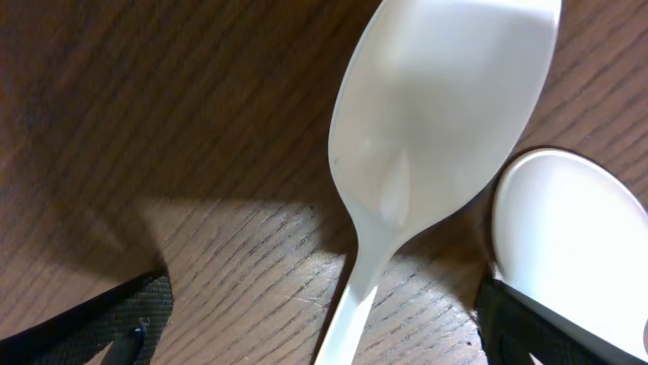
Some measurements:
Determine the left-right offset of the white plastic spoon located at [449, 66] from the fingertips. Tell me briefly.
Should be 1.1 inches to the right.
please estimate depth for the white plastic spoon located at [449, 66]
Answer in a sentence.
It's 2.7 inches away.
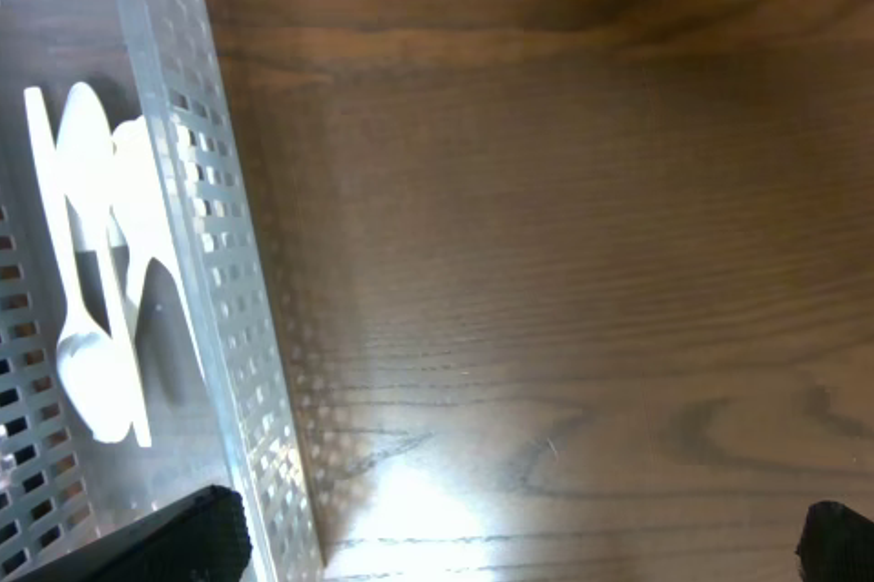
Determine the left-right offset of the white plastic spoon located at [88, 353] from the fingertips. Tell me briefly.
Should be 8.1 inches to the left.
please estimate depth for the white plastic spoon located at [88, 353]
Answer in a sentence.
It's 11.0 inches away.
